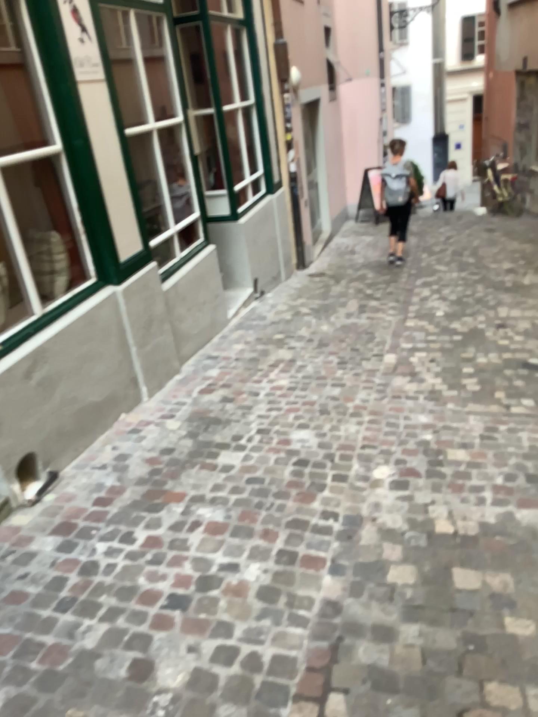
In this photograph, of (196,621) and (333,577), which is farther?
(333,577)

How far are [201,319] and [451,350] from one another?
195 centimetres

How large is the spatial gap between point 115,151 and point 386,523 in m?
2.52

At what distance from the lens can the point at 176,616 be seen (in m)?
2.01

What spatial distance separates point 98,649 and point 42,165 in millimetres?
2216

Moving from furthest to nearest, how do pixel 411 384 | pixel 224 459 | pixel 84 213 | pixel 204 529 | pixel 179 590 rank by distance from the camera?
pixel 411 384
pixel 84 213
pixel 224 459
pixel 204 529
pixel 179 590

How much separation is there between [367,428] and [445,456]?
1.60ft

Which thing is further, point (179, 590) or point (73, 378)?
point (73, 378)

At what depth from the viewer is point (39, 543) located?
243 centimetres

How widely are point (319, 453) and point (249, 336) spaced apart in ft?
6.81

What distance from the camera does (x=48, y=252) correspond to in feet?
9.98

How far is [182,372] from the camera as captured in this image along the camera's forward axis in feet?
13.9

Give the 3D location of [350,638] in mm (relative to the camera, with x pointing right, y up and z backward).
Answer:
(262, -914, -1877)

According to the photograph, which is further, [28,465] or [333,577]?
[28,465]

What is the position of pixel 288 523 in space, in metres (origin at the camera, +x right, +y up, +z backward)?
(0.09, -0.72, -2.47)

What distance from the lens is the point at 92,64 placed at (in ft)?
10.7

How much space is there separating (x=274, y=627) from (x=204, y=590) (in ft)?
1.00

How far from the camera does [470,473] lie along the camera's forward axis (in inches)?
107

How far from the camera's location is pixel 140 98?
4.07 m

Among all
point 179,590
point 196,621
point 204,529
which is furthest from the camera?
point 204,529

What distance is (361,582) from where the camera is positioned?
6.93 feet

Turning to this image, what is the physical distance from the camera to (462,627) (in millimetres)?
1870

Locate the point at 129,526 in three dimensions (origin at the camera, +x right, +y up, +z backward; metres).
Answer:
(-0.59, -0.75, -2.51)
